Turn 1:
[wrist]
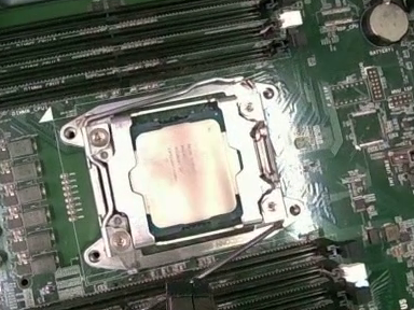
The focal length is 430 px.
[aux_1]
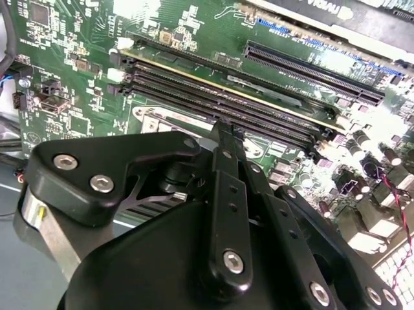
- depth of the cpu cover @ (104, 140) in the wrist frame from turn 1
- Somewhere near 7.2 in.
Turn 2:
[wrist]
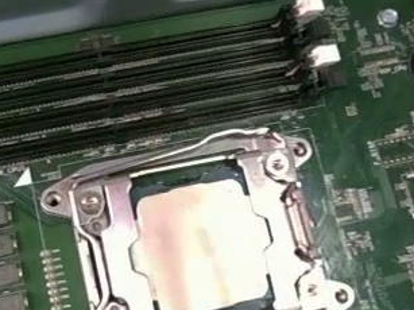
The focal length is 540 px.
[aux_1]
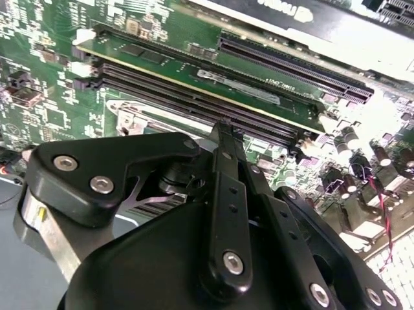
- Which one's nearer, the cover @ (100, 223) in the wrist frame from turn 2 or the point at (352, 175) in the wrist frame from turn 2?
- Looks like the cover @ (100, 223) in the wrist frame from turn 2.
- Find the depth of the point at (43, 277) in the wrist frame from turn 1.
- Maybe 7.2 in.
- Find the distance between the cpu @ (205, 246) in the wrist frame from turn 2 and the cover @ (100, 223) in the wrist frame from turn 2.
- roughly 1.5 in
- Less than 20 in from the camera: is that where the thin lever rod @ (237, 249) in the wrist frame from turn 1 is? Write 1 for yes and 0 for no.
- 1
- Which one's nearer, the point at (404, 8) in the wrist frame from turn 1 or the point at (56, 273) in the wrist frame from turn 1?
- The point at (56, 273) in the wrist frame from turn 1 is the nearer one.
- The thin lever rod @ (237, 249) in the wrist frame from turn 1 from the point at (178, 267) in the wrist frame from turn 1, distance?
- Roughly 1.1 in in a straight line.
